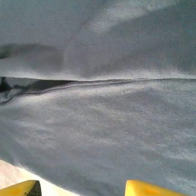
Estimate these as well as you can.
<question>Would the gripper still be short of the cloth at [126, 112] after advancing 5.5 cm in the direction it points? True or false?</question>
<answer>true</answer>
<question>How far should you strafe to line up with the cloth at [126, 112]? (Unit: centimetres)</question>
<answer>right by 3.5 cm</answer>
